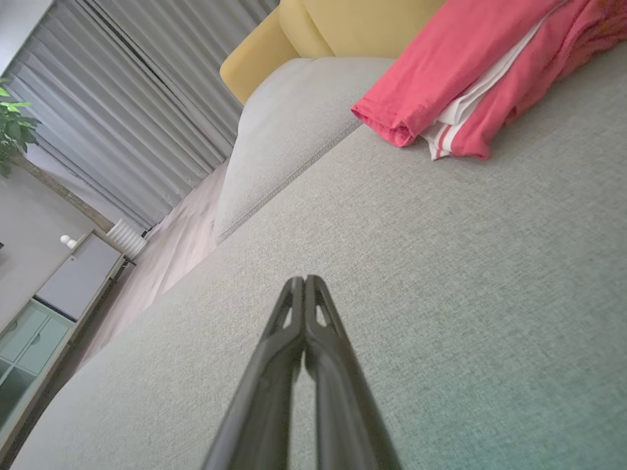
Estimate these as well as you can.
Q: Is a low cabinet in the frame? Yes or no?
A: Yes
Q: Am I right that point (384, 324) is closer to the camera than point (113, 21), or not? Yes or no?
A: Yes
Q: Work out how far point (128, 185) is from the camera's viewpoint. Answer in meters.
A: 3.67 m
